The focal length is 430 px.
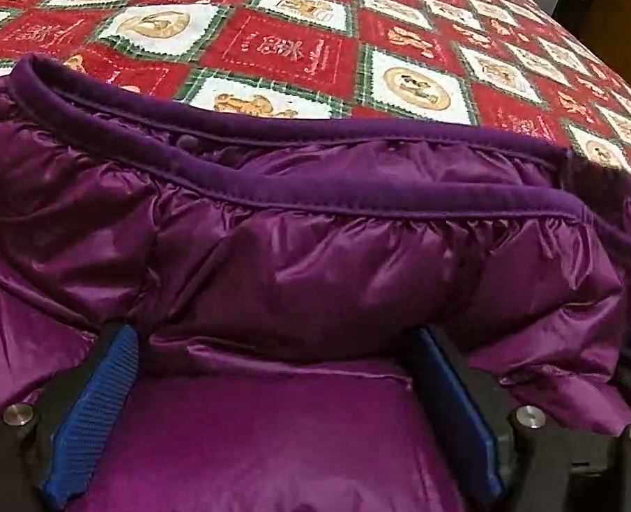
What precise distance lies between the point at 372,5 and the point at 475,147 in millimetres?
351

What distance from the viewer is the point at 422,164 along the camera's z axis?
0.370 feet

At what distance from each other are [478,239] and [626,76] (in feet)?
8.641

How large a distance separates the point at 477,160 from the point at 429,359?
0.057m

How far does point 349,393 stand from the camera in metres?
0.097

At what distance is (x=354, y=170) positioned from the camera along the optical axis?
0.353 ft

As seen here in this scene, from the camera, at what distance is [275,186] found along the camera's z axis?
0.101 m

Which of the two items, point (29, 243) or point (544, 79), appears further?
point (544, 79)

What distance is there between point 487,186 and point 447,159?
16 mm

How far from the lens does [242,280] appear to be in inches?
3.80

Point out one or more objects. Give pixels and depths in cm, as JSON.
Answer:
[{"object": "bed", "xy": [199, 12], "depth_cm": 27.9}, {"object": "purple puffy jacket", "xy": [282, 256], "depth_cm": 9.5}]

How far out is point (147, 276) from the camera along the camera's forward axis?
10.1 centimetres

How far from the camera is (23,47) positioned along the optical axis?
0.719 feet

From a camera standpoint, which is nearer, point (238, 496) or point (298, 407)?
point (238, 496)

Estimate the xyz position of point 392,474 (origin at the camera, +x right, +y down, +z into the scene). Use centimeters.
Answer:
(1.5, 4.2, 7.5)

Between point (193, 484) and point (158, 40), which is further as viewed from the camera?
point (158, 40)

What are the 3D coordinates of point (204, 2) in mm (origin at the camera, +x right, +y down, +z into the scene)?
(-86, -204, 297)

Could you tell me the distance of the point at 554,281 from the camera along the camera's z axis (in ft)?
0.336
